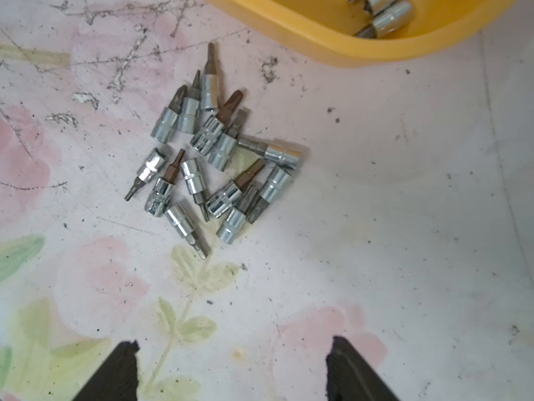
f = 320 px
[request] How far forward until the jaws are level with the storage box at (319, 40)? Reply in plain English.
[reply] Measured along the approach axis, the fingertips are short of the storage box at (319, 40) by 5.2 cm.
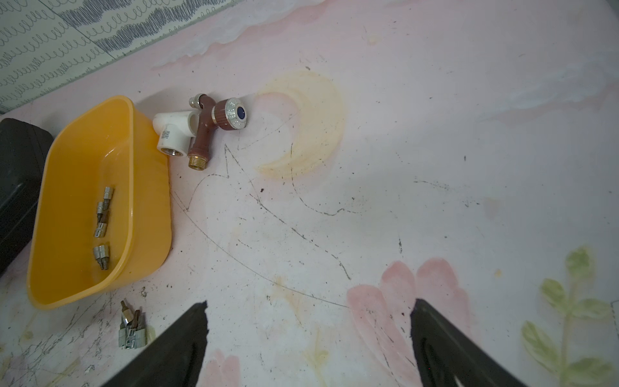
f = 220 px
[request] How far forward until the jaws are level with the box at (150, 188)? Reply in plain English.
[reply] Measured along the approach axis, the fingertips are short of the box at (150, 188) by 18.1 cm.
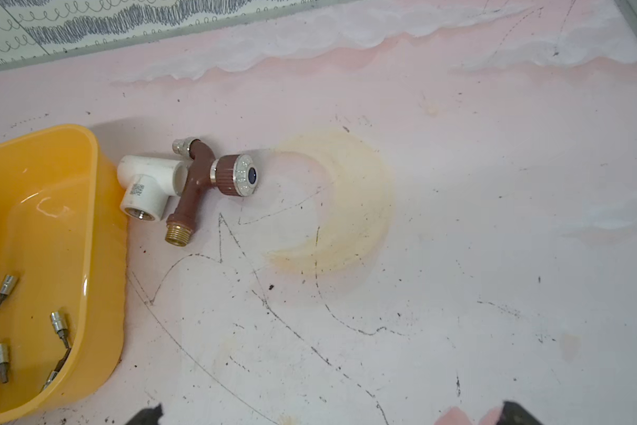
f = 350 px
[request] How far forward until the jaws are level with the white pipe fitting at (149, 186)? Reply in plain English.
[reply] Measured along the approach axis, the fingertips are short of the white pipe fitting at (149, 186) by 25.4 cm.
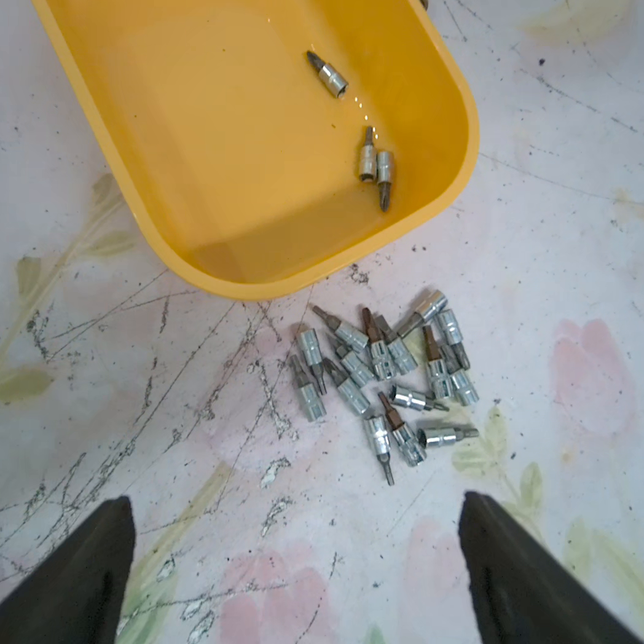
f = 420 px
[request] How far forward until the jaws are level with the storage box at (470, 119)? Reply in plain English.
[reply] Measured along the approach axis, the fingertips are short of the storage box at (470, 119) by 14.3 cm.
